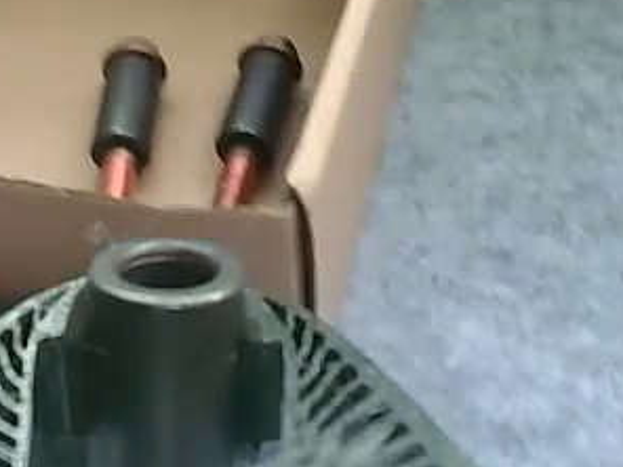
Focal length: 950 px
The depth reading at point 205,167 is 0.278 metres.
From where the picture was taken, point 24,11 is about 0.331 metres away.
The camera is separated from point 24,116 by 0.295 metres.
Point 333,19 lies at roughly 0.321 metres from the camera.
